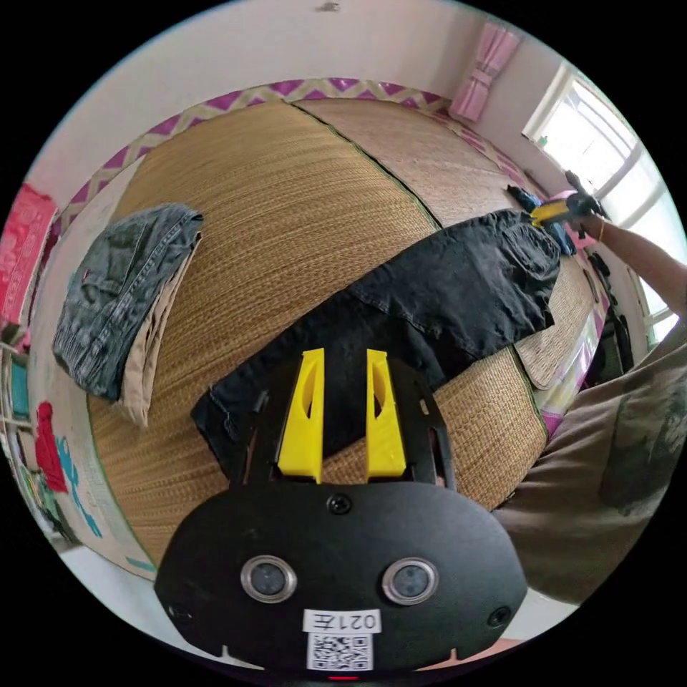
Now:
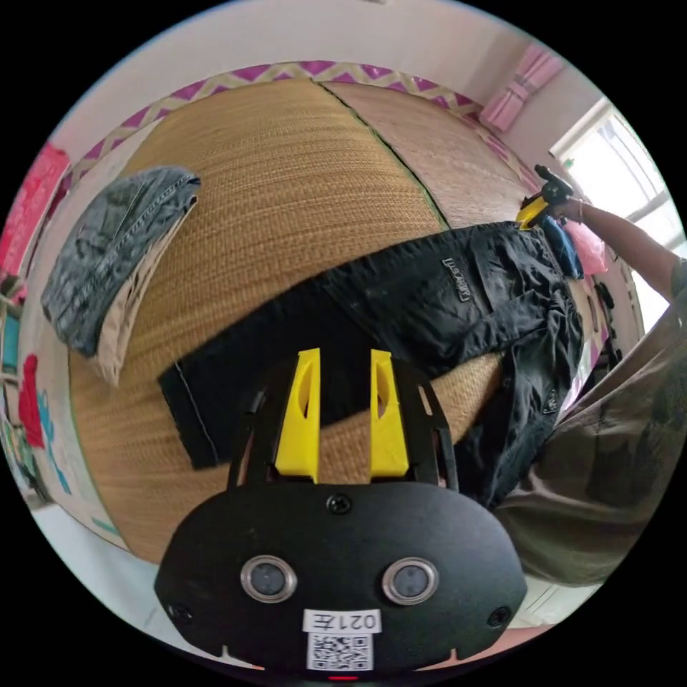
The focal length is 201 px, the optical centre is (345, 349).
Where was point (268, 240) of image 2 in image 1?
[282, 268]
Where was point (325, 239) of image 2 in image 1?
[336, 260]
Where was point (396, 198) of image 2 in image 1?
[392, 211]
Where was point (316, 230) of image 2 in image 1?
[326, 253]
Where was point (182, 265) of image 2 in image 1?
[199, 301]
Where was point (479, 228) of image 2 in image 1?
[471, 224]
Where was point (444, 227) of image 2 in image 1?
[439, 230]
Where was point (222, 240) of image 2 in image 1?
[236, 273]
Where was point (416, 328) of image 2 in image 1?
[433, 332]
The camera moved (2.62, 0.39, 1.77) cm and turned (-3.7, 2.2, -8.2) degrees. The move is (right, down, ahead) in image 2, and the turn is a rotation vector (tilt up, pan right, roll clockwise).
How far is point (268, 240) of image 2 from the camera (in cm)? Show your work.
In image 1: (282, 268)
Lens distortion: too large to triangulate
Estimated depth ≈ 27.5 cm
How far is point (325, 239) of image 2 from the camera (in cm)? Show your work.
In image 1: (336, 260)
Lens distortion: too large to triangulate
Estimated depth ≈ 28.7 cm
